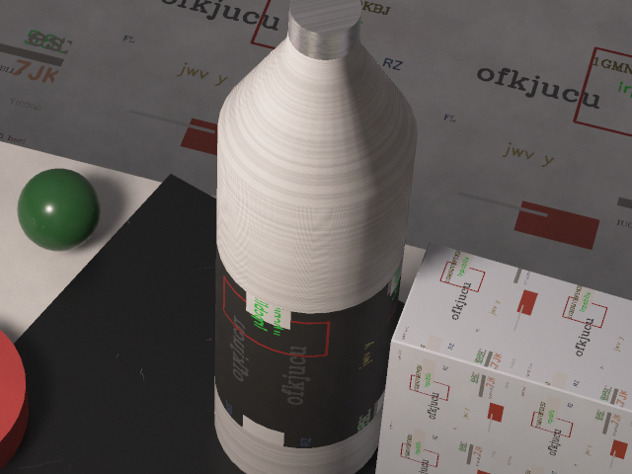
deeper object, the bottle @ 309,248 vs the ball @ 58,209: the ball
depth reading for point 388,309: 1.08 m
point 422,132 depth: 2.36 m
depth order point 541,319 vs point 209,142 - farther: point 209,142
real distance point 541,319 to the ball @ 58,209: 0.30 m
